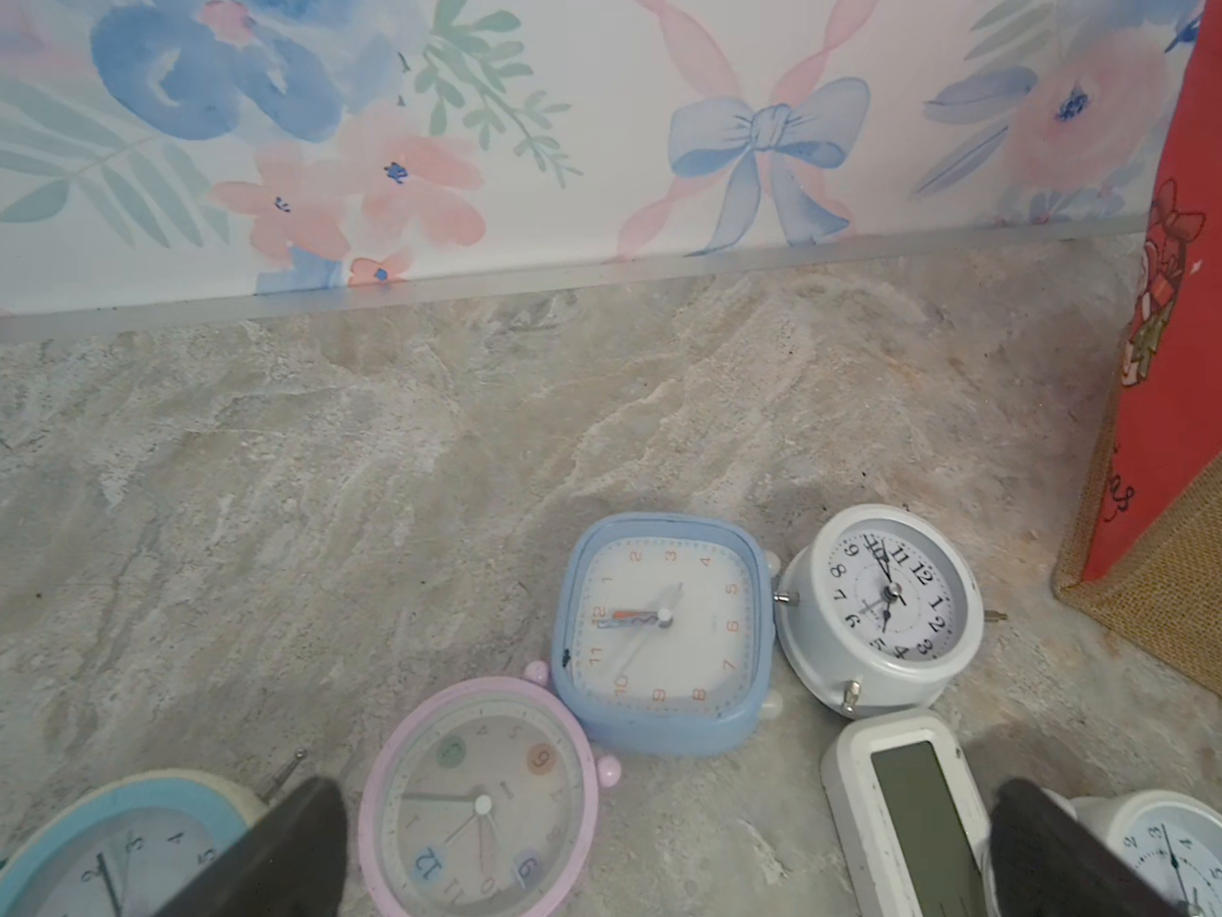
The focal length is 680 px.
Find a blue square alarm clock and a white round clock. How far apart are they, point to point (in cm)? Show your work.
Blue square alarm clock: pixel (666, 634), depth ≈ 28.2 cm
White round clock: pixel (880, 608), depth ≈ 30.4 cm
Difference across the image ≈ 9.6 cm
Depth difference = 30.4 - 28.2 = 2.2 cm
Distance = sqrt(difference across the image^2 + depth difference^2) = sqrt(9.6^2 + 2.2^2) = 9.8 cm
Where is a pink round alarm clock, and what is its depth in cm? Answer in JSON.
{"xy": [478, 816], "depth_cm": 24.7}
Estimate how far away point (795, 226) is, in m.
0.522
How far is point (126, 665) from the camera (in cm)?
28.2
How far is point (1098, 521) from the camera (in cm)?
34.1
